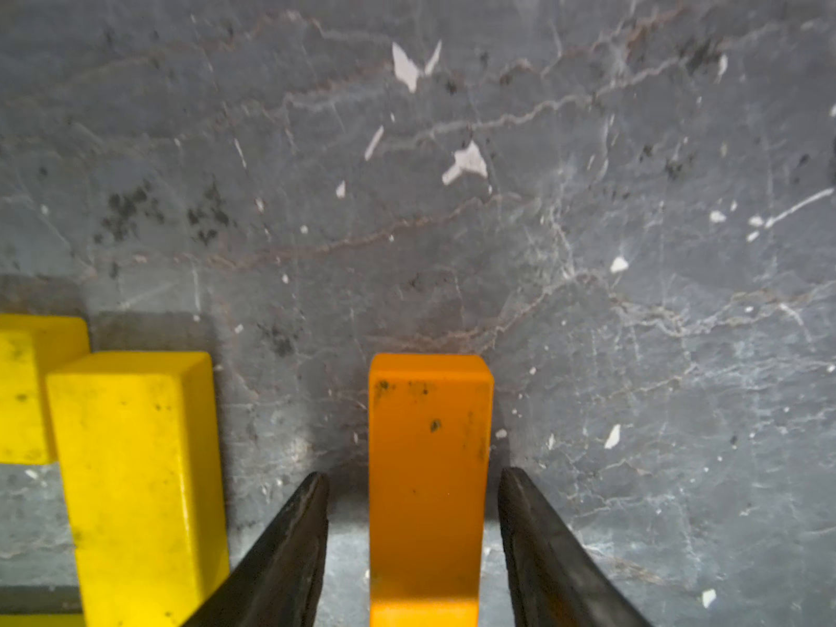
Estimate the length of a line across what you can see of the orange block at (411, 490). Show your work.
True span ≈ 2.7 cm
Edges: (368, 490), (486, 491)
Apparent span = √((486 − 368)² + (491 − 490)²) = 118 px
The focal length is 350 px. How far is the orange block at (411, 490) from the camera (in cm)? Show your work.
Depth = focal length × true span ÷ apparent span = 350 × 2.7 ÷ 118 = 8.0 cm
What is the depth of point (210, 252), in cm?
8.6
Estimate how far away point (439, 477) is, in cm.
7.9
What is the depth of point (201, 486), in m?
0.086
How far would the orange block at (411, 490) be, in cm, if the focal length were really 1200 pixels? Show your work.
Depth = focal length × true span ÷ apparent span = 1200 × 2.7 ÷ 118 = 27.5 cm
